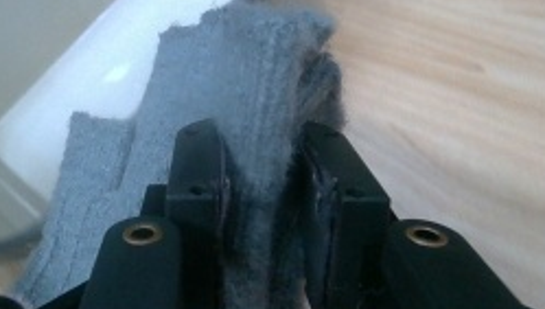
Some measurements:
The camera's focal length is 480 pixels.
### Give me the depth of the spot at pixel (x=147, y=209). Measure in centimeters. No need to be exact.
It's about 8 cm away.

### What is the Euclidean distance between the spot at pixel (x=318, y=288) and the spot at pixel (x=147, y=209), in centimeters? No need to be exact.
Estimated: 3 cm.

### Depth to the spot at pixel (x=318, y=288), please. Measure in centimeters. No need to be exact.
Approximately 9 cm.

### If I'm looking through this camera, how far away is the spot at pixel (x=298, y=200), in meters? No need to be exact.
Maybe 0.10 m.

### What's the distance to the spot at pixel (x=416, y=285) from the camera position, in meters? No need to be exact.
The camera is 0.06 m from the spot at pixel (x=416, y=285).

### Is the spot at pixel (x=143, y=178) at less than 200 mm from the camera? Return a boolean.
true

